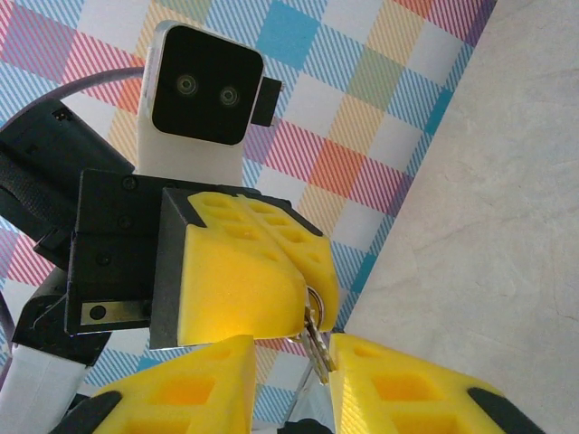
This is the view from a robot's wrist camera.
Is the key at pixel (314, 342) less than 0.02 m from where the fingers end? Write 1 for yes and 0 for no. 1
